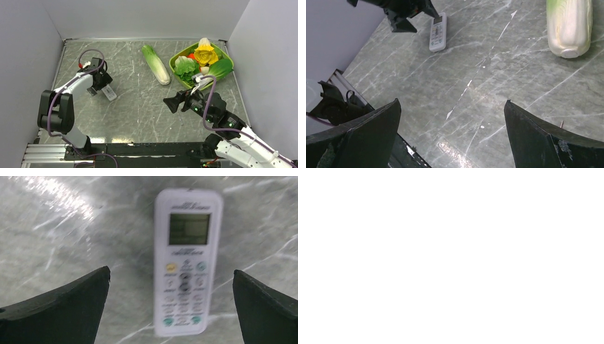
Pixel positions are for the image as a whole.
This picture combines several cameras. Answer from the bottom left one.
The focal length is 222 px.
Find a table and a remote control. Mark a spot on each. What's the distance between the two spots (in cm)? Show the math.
Table: at (293, 178), depth ≈ 18.4 cm
Remote control: at (187, 262), depth ≈ 17.4 cm
Offset in the image plane ≈ 11.3 cm
Depth offset = 18.4 − 17.4 = 1.0 cm
Distance = √(offset in the image plane² + depth offset²) = √(11.3² + 1.0²) = 11.3 cm
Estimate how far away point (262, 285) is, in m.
0.114
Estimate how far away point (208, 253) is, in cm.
17.4
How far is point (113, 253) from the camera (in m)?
0.184
